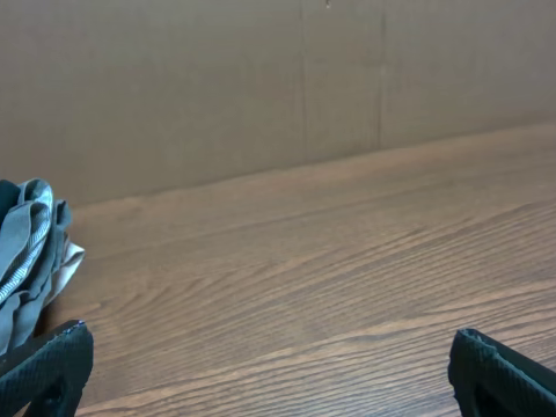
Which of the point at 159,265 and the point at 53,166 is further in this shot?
the point at 53,166

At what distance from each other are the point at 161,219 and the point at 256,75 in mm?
259

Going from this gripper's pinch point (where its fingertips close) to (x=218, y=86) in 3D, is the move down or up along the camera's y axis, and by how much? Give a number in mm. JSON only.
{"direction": "up", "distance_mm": 218}

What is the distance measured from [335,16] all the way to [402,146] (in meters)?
0.262

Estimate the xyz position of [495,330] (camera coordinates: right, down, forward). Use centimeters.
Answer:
(18.0, 10.1, 31.2)

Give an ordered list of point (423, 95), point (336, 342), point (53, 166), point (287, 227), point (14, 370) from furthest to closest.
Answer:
point (423, 95)
point (53, 166)
point (287, 227)
point (336, 342)
point (14, 370)

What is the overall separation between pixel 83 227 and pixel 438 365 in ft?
1.538

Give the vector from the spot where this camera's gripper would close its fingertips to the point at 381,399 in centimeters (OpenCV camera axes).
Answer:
(7.6, 10.2, 17.1)

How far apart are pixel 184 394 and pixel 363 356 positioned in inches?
5.56

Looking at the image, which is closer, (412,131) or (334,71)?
(334,71)

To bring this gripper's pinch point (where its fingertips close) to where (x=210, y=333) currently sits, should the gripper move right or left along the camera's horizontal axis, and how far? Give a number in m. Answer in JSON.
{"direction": "left", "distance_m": 0.058}

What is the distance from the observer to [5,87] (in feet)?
1.596

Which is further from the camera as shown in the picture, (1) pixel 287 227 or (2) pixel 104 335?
(1) pixel 287 227

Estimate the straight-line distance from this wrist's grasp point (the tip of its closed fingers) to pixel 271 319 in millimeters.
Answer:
256

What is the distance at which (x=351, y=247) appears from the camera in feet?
1.419

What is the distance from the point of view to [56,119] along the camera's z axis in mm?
522

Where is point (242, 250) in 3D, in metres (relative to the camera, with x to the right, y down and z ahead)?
(-0.042, 0.050, 0.442)

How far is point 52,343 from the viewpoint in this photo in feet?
0.259

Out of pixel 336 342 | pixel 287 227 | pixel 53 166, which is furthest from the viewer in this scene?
pixel 53 166

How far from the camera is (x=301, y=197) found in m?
0.552

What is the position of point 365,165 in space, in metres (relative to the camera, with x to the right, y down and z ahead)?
(0.147, -0.073, 0.638)

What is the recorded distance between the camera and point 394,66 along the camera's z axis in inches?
25.11

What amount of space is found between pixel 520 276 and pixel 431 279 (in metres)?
0.086

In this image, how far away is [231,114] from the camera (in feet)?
1.935

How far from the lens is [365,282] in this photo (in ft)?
1.240

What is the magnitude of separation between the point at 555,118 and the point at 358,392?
80.8cm

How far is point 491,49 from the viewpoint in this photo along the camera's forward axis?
26.73 inches
